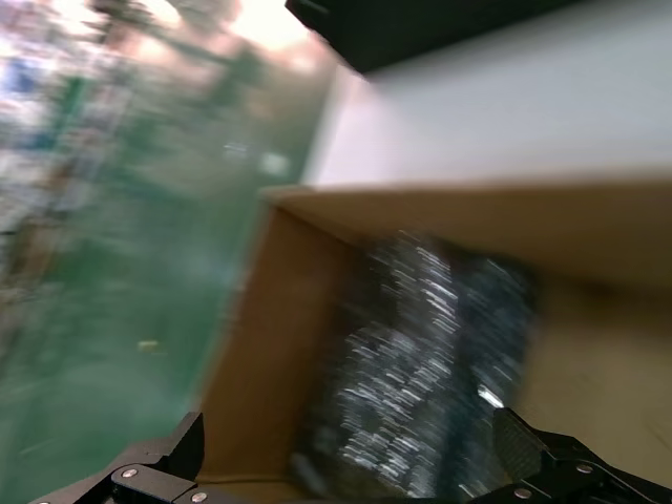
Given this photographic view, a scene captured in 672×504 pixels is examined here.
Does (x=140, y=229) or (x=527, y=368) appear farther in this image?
(x=140, y=229)

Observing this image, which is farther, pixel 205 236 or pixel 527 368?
pixel 205 236

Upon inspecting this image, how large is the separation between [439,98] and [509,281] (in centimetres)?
25.8

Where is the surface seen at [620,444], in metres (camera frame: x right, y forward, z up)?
(0.177, 0.252, -0.120)

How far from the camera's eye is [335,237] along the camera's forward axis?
0.384 meters

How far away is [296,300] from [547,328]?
200 millimetres

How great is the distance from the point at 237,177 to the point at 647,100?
236.6 centimetres

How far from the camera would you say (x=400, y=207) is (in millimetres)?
269

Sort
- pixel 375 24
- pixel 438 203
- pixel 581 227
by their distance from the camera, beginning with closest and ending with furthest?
pixel 581 227, pixel 438 203, pixel 375 24

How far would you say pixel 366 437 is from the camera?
32.7cm

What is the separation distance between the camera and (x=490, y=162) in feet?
1.276

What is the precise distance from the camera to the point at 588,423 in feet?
0.876

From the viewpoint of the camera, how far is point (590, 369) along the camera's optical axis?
0.908 ft

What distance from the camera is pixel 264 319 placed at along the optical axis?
340mm

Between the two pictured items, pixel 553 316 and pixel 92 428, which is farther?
pixel 92 428

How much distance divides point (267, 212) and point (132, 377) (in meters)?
2.449

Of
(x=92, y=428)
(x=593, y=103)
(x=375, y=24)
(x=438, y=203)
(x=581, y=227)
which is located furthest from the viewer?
(x=92, y=428)

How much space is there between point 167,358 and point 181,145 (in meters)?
1.289

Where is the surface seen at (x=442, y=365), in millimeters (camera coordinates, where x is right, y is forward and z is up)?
(80, 300, -85)

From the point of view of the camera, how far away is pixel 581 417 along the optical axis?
27.1 centimetres

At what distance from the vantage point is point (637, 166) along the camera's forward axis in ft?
0.991

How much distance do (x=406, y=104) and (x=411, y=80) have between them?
0.121ft

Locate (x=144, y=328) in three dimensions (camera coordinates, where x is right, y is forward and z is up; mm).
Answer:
(-1122, 2436, -464)
